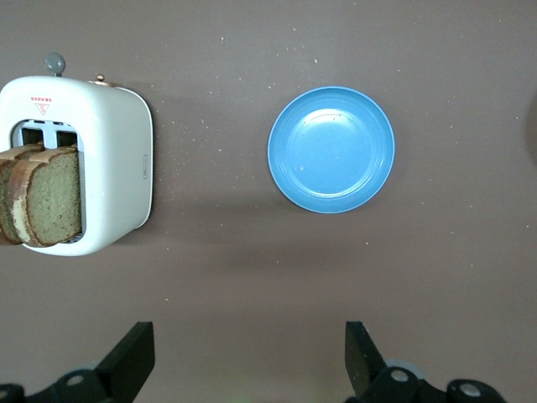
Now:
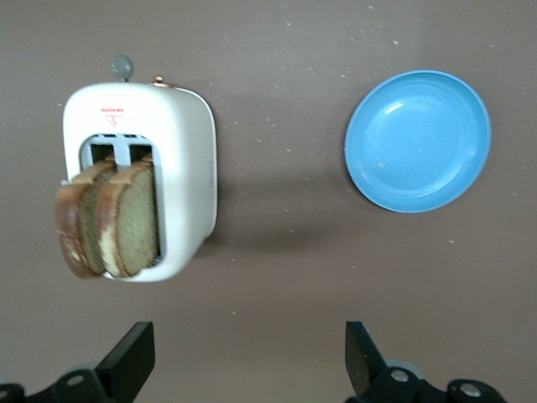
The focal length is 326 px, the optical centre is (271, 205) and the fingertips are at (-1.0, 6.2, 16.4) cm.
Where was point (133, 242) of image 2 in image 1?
[49, 215]
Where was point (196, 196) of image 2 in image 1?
[121, 182]
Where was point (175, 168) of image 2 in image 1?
[97, 154]
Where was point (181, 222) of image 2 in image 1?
[101, 204]
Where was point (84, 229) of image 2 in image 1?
[1, 199]
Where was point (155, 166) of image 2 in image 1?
[79, 152]
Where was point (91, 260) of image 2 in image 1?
[6, 228]
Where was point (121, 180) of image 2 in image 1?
[40, 159]
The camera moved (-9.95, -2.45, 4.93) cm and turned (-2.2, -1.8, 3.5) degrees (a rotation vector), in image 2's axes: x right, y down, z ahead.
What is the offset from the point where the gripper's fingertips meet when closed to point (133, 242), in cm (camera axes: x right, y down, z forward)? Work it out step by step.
Match in image 1: (49, 215)
Lens distortion: small
Corrected for the turn = (49, 215) rotated by (2.2, 1.8, -3.5) degrees = (65, 215)
Disparity in x = 65 - 133 = -68 px
Pixels from centre = 65 - 271 = -206 px
Depth = (focal length * move right - pixels from centre * move ahead) / disparity = (326 * (-9.95) - (-206) * 4.93) / (-68) = (-3243.7 - (-1015.58)) / (-68) = -2228.12 / (-68) = 32.8 cm
Right of the camera = (x - centre x) * depth / focal length = (133 - 271) * 32.8 / 326 = -13.9 cm
Down from the camera = (y - centre y) * depth / focal length = (242 - 205) * 32.8 / 326 = 3.7 cm
Offset = (right, down, depth) - fingertips = (-13.9, 3.7, 32.8) - (-1.0, 6.2, 16.4) = (-12.9, -2.5, 16.4) cm
Between the fingers? no
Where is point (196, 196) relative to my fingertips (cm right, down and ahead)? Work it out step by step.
Match in image 1: (121, 182)
Lens distortion: small
Corrected for the turn = (121, 182) rotated by (2.2, 1.8, -3.5) degrees = (131, 179)
Disparity in x = 131 - 196 = -65 px
Pixels from centre = 131 - 271 = -140 px
Depth = (focal length * move right - pixels from centre * move ahead) / disparity = (326 * (-9.95) - (-140) * 4.93) / (-65) = (-3243.7 - (-690.2)) / (-65) = -2553.5 / (-65) = 39.3 cm
Right of the camera = (x - centre x) * depth / focal length = (196 - 271) * 39.3 / 326 = -9.0 cm
Down from the camera = (y - centre y) * depth / focal length = (196 - 205) * 39.3 / 326 = -1.1 cm
Offset = (right, down, depth) - fingertips = (-9.0, -1.1, 39.3) - (-1.0, 6.2, 16.4) = (-8.0, -7.3, 22.9) cm
Between the fingers? no
